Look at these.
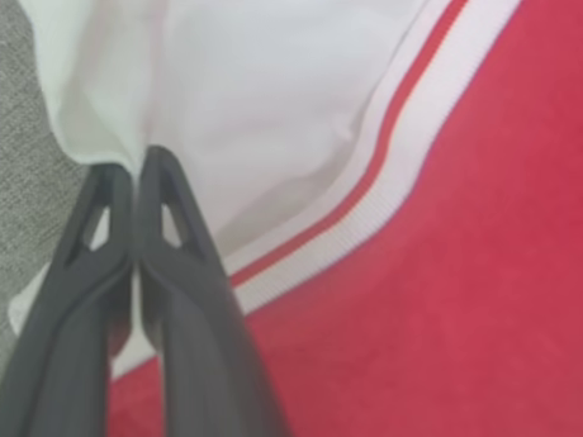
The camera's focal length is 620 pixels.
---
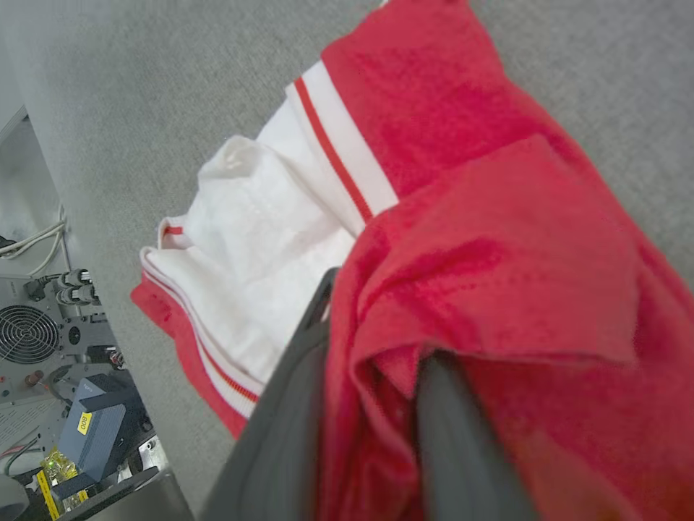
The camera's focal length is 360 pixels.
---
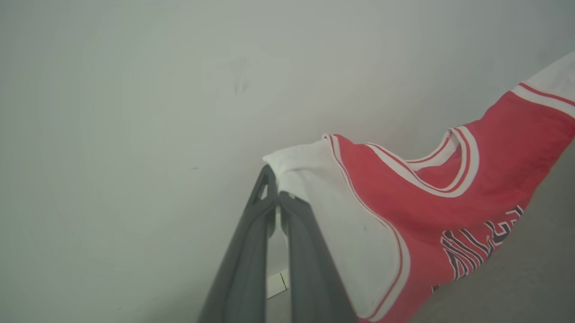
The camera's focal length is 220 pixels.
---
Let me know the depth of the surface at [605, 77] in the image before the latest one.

11.2cm

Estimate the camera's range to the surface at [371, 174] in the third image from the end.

16.5cm

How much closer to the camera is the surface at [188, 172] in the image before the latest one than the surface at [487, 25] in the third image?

16.4cm

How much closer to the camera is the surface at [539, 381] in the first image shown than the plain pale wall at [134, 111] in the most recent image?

10.6cm

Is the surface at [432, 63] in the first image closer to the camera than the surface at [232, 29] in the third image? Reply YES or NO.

YES

